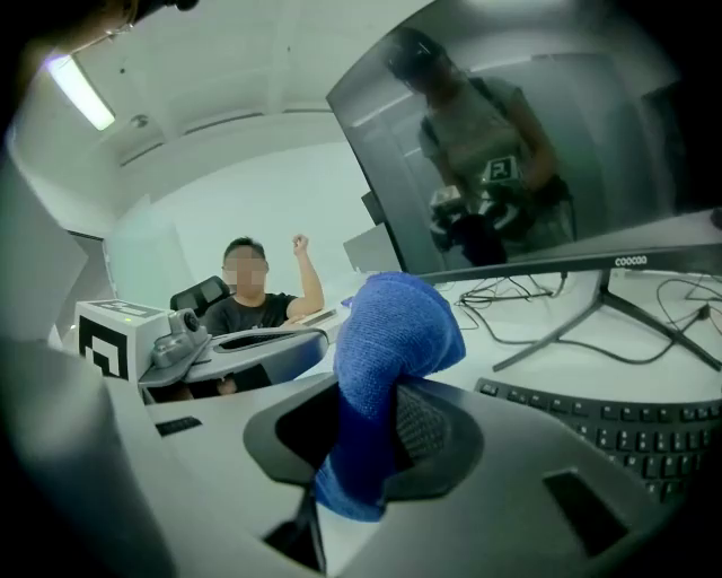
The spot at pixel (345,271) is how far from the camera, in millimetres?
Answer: About 2112 millimetres
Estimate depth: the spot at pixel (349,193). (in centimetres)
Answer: About 208.5 centimetres
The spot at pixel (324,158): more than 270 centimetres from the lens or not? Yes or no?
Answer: No
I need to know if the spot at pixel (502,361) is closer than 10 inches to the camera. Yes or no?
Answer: Yes
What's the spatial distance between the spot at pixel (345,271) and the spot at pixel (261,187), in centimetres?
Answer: About 144.8 centimetres
